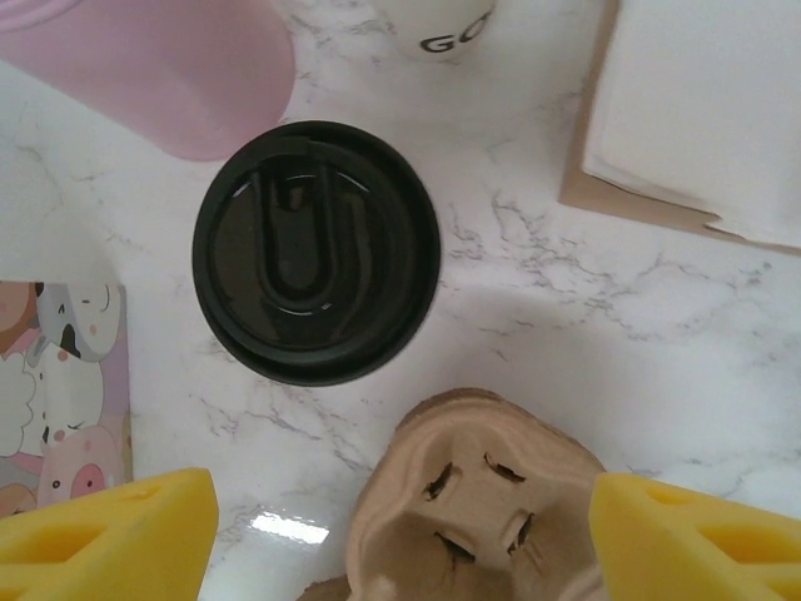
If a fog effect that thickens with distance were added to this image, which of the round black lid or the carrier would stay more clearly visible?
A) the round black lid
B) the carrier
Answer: A
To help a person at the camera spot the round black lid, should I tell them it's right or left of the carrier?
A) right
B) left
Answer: B
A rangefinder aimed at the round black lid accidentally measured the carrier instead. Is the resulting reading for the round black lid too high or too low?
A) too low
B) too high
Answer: B
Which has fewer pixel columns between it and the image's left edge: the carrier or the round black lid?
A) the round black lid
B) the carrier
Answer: A
